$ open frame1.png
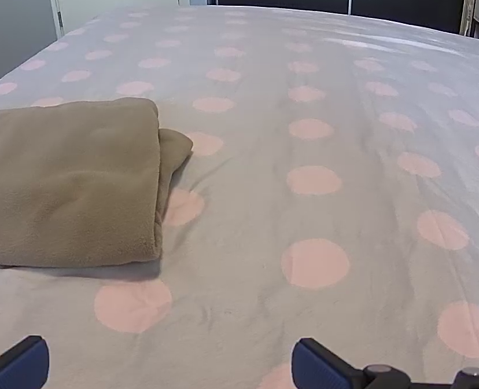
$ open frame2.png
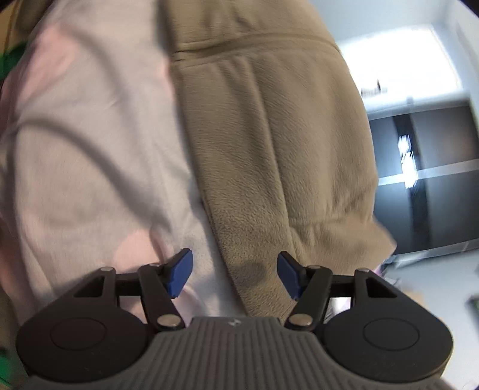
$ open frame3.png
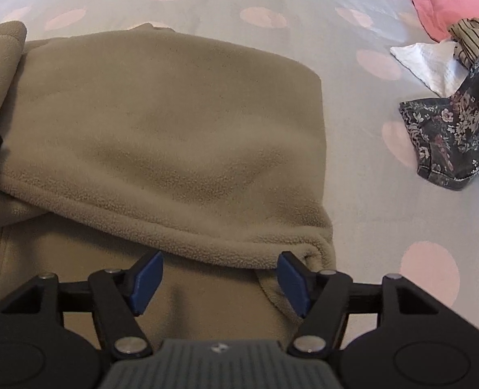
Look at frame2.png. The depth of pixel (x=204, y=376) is 37 millimeters.
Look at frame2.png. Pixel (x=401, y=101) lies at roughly 1757 millimeters from the camera.
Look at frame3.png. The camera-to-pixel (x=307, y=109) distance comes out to 262 millimeters.
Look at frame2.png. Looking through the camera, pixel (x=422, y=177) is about 1772 millimeters away.
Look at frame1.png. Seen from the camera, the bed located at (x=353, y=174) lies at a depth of 583 millimeters.
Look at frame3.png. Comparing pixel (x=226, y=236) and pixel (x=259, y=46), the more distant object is pixel (x=259, y=46).
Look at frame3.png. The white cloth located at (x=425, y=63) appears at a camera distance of 369 millimeters.
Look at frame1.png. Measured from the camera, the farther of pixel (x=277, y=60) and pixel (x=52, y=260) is pixel (x=277, y=60).
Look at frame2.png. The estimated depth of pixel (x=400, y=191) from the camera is 1935 millimeters.
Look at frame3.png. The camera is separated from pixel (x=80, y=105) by 205 millimeters.
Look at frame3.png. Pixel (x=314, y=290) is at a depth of 91 millimeters.
